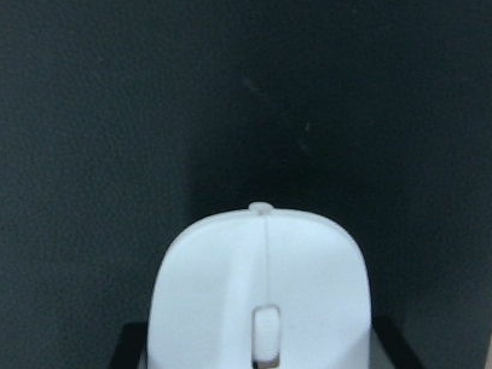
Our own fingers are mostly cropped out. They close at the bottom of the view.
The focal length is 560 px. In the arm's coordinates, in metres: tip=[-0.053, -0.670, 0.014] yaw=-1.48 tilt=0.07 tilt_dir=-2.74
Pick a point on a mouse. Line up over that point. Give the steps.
Mouse: pixel (258, 351)
Going straight down, the gripper lands at: (256, 352)
Error right in the image ≈ -0.002 m
Error up in the image ≈ 0.013 m
Image right, in the arm's axes = (cos(yaw), sin(yaw)) = (cos(-1.48), sin(-1.48)) = (0.091, -0.996)
Image up, in the arm's axes = (-sin(yaw), cos(yaw)) = (0.996, 0.091)
Move = error right * image right + error up * image up = -0.002 * (0.091, -0.996) + 0.013 * (0.996, 0.091) = (0.013, 0.003) m
Target = tip + move = (-0.053, -0.670) + (0.013, 0.003) = (-0.040, -0.667) m
Length of the move = sqrt(0.013^2 + 0.003^2) = 0.013 m
Lined up before the move (within 0.02 m)? 0.013 < 0.02, so yes
